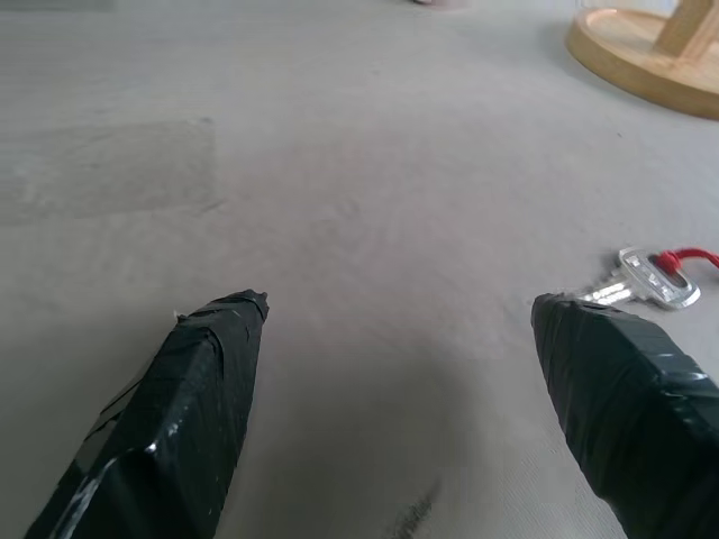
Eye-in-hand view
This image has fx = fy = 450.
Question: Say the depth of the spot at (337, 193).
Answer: Approximately 145 millimeters.

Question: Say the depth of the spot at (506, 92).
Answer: Approximately 211 millimeters.

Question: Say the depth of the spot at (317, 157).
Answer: Approximately 157 millimeters.

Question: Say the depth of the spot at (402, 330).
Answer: Approximately 112 millimeters.

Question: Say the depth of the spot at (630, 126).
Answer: Approximately 208 millimeters.

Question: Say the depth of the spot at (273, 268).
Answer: Approximately 121 millimeters.

